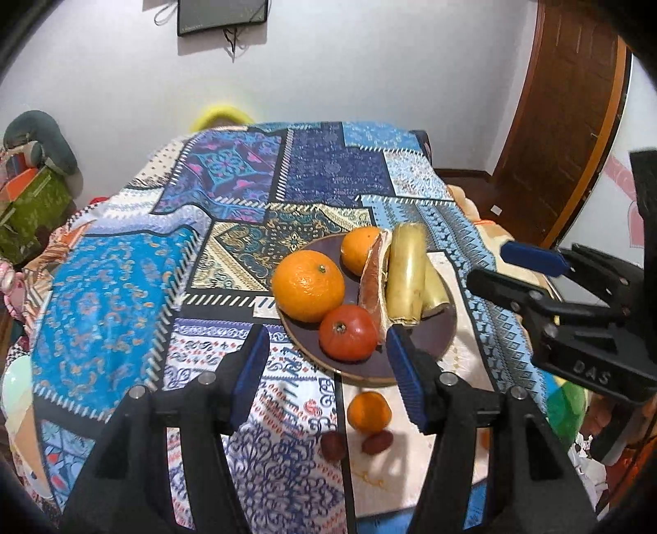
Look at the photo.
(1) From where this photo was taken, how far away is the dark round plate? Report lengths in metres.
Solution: about 0.243 m
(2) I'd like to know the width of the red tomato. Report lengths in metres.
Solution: about 0.049 m
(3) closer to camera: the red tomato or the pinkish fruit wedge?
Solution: the red tomato
